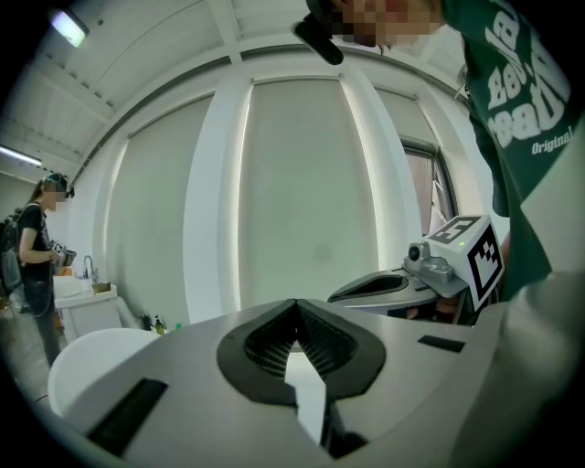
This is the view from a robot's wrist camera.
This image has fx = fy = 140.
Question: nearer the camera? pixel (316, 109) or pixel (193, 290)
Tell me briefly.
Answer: Going with pixel (193, 290).

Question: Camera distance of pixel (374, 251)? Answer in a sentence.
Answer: It's about 65.5 cm away.

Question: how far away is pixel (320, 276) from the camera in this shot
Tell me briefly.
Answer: Roughly 66.1 cm from the viewpoint.

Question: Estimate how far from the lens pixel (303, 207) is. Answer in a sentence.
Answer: The depth is 69.7 cm.

